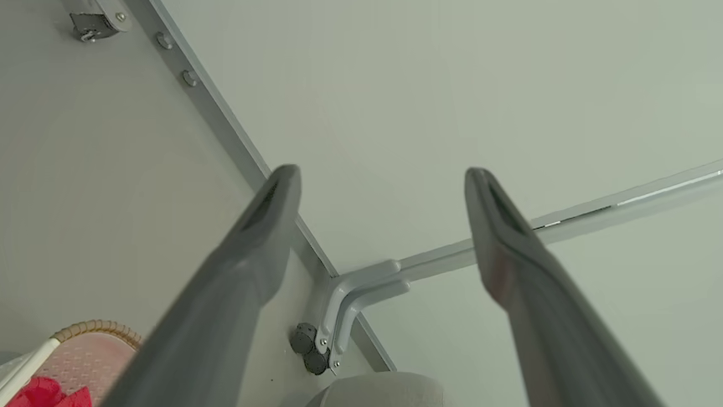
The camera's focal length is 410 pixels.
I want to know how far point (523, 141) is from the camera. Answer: 80.2cm
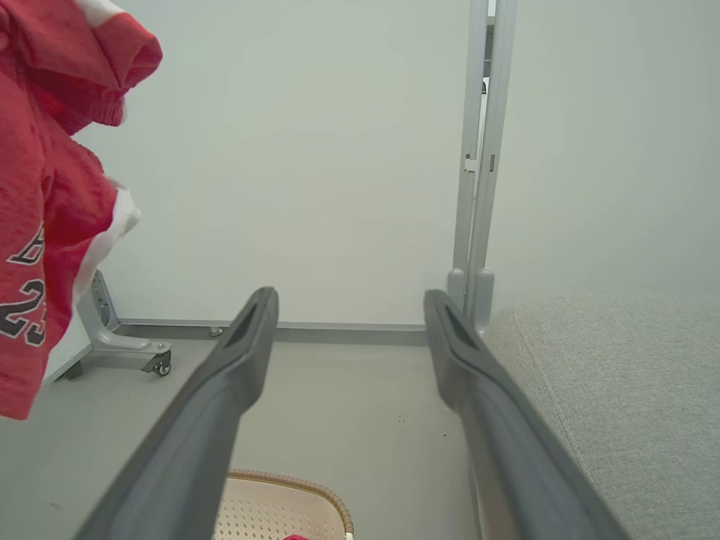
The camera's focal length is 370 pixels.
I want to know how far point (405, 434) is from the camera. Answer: 73.5cm
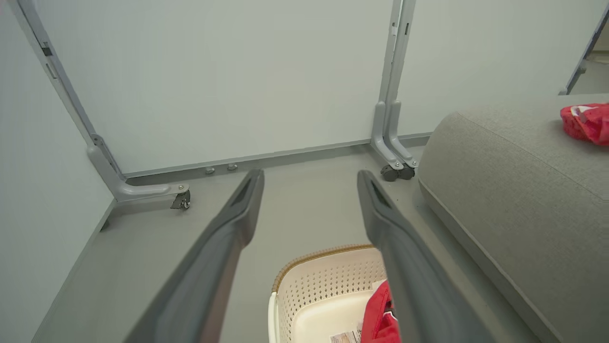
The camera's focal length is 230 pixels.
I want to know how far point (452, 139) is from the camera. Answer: 55.2cm
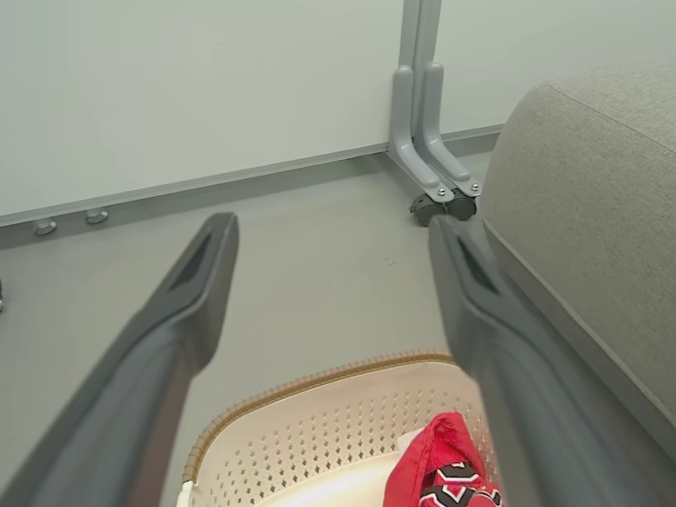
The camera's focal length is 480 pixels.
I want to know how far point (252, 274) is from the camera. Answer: 77.2cm
